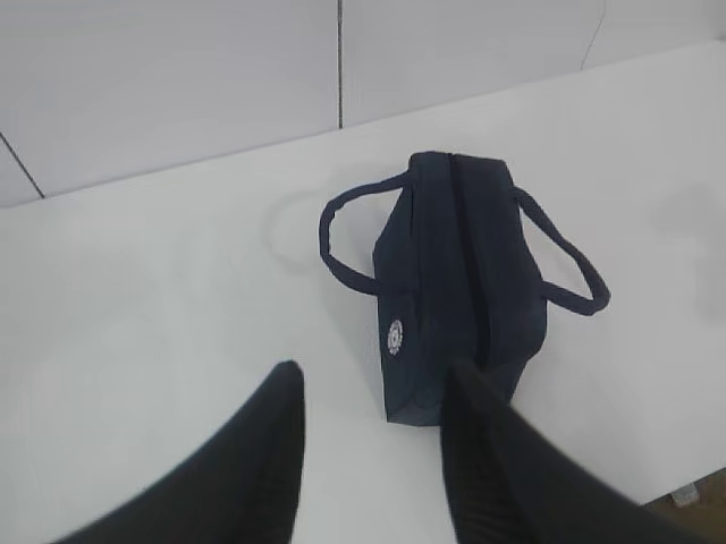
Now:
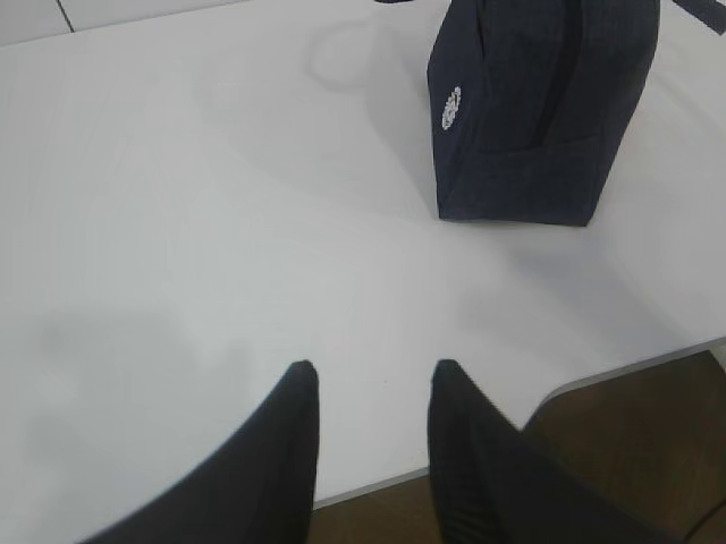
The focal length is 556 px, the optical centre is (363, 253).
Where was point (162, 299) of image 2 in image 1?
hidden
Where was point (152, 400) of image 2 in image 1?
out of view
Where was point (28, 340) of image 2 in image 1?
out of view
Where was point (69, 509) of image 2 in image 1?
out of view
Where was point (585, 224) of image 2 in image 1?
hidden
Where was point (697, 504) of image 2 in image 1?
out of view
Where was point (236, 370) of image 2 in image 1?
out of view
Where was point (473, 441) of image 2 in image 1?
on the gripper
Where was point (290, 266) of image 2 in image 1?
hidden
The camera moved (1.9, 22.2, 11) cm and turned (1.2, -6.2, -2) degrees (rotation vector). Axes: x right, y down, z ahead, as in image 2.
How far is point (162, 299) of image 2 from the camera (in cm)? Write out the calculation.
In image 1: hidden, so can't triangulate
Depth ≈ 41.3 cm
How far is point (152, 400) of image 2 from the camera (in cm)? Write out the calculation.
In image 1: out of view, so can't triangulate
Depth ≈ 36.5 cm
